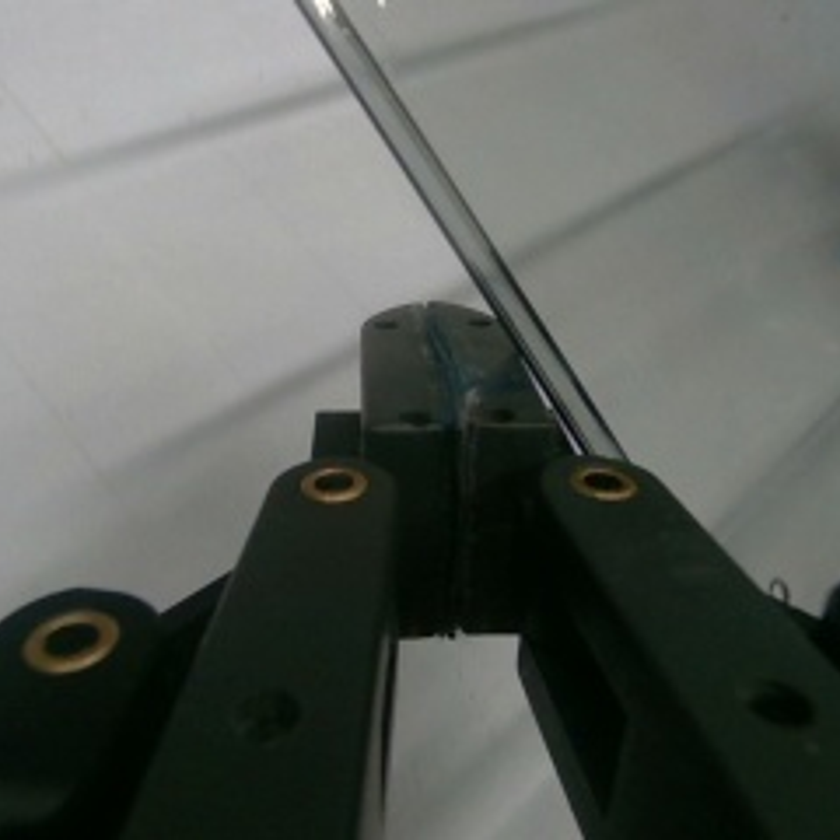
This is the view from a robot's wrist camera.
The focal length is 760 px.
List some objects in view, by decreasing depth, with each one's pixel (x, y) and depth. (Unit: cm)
- black plastic part: [453, 411]; 10.0 cm
- black plastic part: [278, 726]; 5.9 cm

